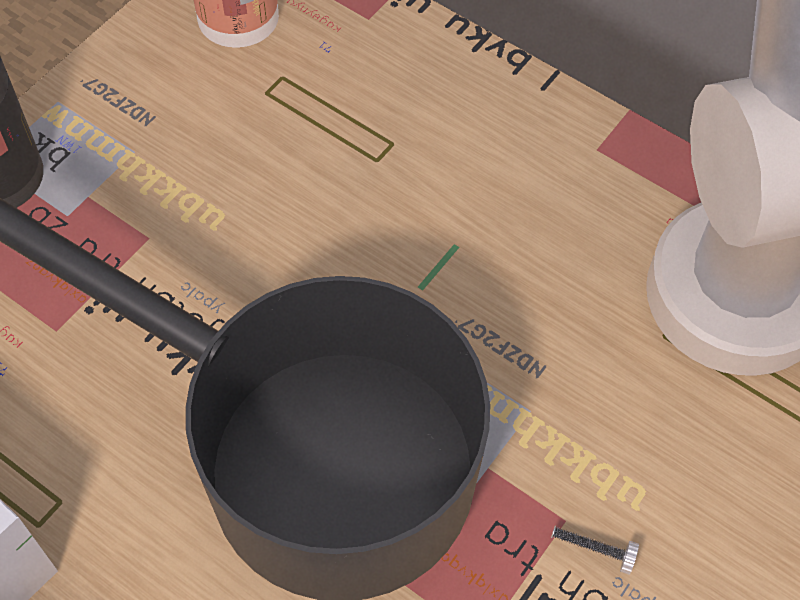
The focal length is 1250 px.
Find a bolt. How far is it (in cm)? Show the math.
Position in the image: (601, 548)
Edge pixels: (553, 532), (634, 559)
Size in pixels = sqrt((634 - 553)**2 + (559 - 532)**2) = 85 px
True size ~ 4.9 cm
Depth = focal length * true size / size in pixels = 1250 * 4.9 / 85 = 72.1 cm
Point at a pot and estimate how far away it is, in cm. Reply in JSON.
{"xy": [314, 419], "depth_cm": 79.2}
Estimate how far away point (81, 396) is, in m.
0.802
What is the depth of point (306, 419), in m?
0.792
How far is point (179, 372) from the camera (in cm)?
81.2
